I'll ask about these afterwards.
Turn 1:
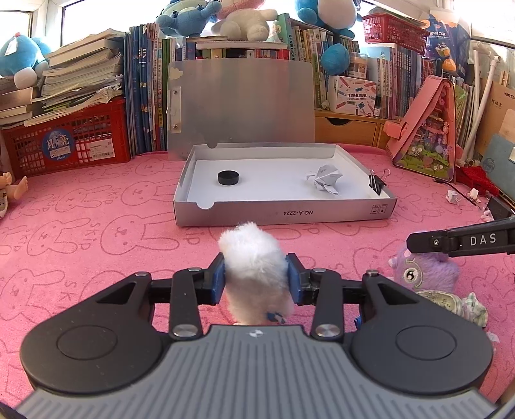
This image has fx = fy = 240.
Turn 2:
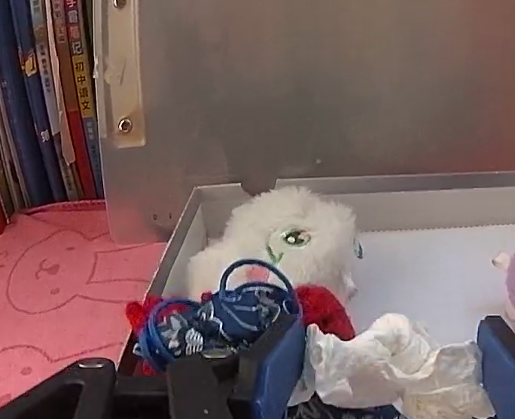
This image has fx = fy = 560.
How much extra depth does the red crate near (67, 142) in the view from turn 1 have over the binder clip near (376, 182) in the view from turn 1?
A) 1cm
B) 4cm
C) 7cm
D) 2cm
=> C)
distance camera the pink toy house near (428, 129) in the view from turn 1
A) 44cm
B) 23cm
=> A)
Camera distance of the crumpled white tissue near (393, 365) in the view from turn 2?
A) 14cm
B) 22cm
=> A)
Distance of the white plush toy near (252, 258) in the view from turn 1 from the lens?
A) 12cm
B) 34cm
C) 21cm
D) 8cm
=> A)
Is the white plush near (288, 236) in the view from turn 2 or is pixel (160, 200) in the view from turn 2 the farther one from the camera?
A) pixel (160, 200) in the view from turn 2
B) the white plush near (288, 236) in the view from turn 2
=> A)
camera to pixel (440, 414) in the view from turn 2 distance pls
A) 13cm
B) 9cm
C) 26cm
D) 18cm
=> A)
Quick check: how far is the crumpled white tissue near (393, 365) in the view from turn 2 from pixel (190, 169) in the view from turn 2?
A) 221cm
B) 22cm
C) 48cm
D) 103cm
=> B)
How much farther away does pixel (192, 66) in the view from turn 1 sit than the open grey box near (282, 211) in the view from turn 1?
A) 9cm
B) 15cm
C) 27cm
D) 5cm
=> B)
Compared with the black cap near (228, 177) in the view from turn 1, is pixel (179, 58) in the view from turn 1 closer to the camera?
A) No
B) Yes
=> A)
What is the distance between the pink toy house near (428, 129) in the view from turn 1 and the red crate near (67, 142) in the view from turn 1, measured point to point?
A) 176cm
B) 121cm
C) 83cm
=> C)
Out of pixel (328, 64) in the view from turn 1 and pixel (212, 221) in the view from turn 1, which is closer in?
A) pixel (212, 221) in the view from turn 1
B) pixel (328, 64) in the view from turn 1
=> A)
